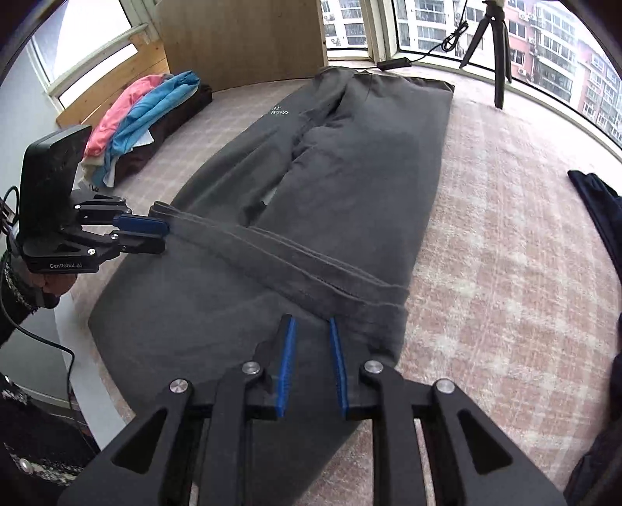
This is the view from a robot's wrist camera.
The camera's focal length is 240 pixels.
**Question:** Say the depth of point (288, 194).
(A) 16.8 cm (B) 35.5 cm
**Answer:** (A) 16.8 cm

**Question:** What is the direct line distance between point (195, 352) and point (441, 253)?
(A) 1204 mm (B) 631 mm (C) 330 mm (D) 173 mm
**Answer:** (D) 173 mm

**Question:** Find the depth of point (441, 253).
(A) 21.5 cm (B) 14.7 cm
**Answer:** (B) 14.7 cm

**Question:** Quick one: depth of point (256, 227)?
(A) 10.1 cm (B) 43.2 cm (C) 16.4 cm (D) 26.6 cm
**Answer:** (C) 16.4 cm

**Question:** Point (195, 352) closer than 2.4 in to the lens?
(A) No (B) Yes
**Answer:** (A) No

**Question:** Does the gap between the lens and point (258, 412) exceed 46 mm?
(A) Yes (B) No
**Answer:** (A) Yes

